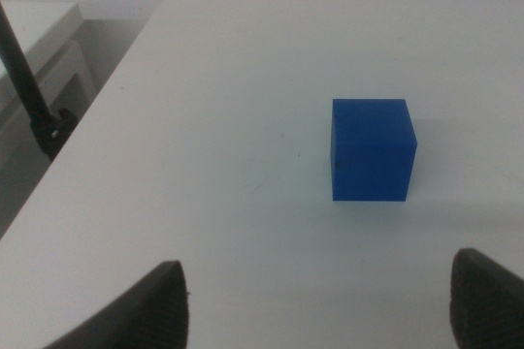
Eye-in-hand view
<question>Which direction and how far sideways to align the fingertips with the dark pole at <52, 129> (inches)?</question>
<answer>left 10.4 in</answer>
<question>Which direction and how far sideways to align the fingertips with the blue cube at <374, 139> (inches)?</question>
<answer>right 1.3 in</answer>
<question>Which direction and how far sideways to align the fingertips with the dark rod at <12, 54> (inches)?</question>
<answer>left 10.9 in</answer>
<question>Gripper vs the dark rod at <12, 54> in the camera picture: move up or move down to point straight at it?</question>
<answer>up</answer>
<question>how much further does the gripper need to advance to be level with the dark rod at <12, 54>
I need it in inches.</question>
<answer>about 12.7 in</answer>
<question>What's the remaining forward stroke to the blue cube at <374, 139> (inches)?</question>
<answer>about 5.8 in</answer>
